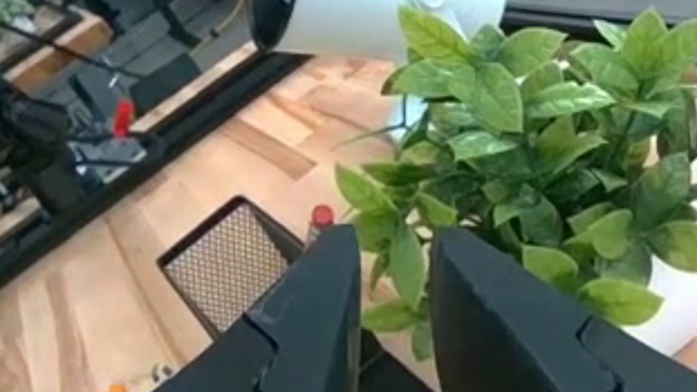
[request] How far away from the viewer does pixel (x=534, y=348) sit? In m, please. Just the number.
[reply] 0.071
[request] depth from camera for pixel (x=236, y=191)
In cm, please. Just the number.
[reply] 61.9
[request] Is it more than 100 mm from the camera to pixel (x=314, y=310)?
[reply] no
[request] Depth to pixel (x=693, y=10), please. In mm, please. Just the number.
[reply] 2131
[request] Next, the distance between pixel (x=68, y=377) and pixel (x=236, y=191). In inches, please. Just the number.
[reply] 7.6
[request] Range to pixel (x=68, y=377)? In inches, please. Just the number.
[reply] 20.5
